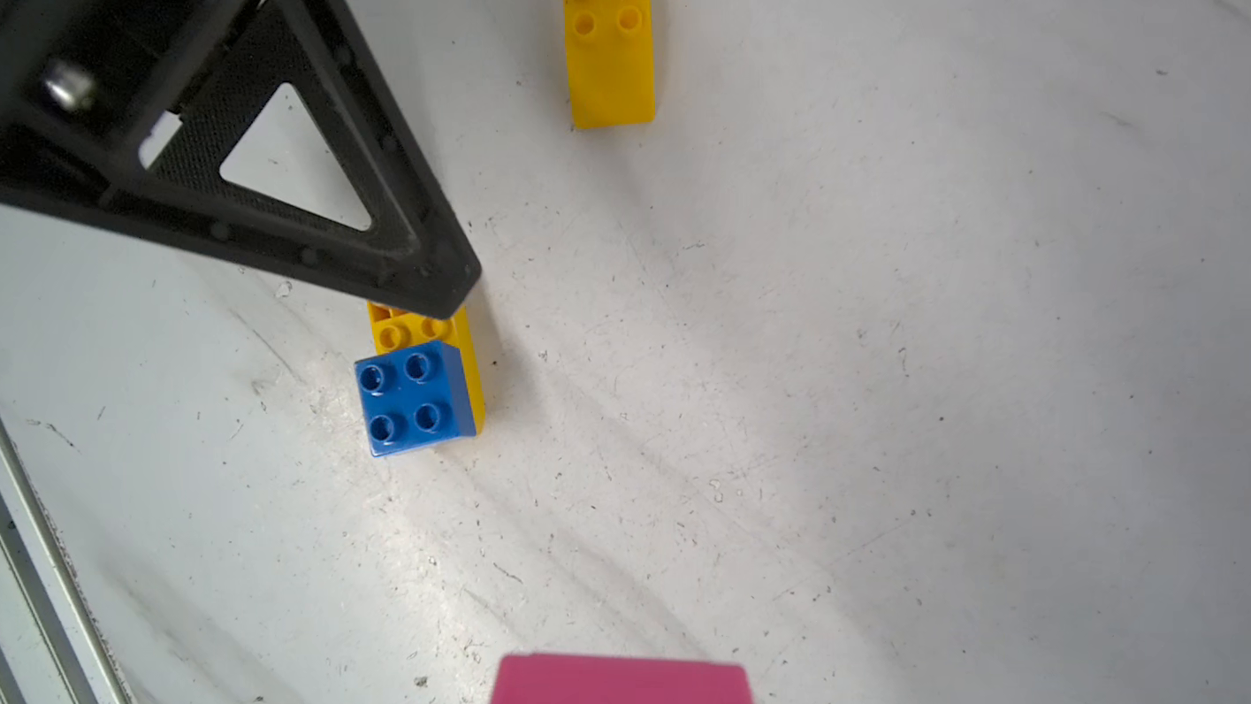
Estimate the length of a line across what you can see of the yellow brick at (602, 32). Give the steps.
Real span ≈ 3.1 cm
Edges: (566, 35), (652, 30)
Span in the image = √((652 − 566)² + (35 − 30)²) = 86 px
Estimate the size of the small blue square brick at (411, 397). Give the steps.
Real span ≈ 3.6 cm
Edges: (363, 408), (466, 385)
Span in the image = √((466 − 363)² + (408 − 385)²) = 106 px
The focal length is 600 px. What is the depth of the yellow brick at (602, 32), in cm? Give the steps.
Depth = focal length × real span / span in the image = 600 × 3.1 / 86 = 21.6 cm
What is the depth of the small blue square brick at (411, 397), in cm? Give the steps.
Depth = focal length × real span / span in the image = 600 × 3.6 / 106 = 20.4 cm
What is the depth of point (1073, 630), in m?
0.224
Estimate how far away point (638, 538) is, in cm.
23.4
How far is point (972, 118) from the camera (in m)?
0.227
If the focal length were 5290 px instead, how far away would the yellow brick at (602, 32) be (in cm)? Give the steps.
Depth = focal length × real span / span in the image = 5290 × 3.1 / 86 = 190.7 cm
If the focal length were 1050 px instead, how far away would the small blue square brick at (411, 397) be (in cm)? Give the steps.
Depth = focal length × real span / span in the image = 1050 × 3.6 / 106 = 35.7 cm
